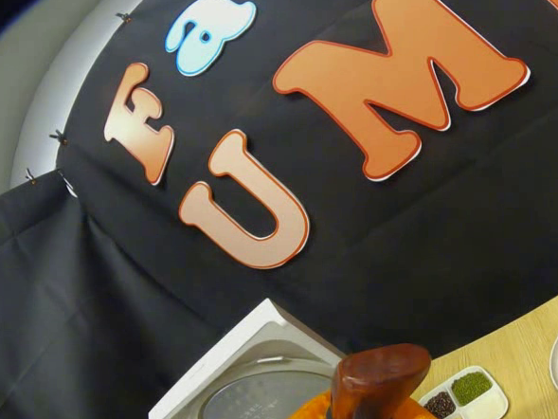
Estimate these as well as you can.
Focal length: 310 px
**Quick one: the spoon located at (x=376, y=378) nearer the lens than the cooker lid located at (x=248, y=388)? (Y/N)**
Y.

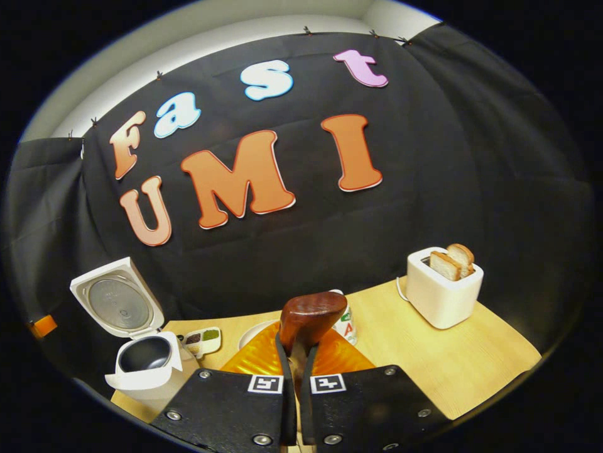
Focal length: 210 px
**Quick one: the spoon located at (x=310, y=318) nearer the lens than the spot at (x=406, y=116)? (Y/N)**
Y.

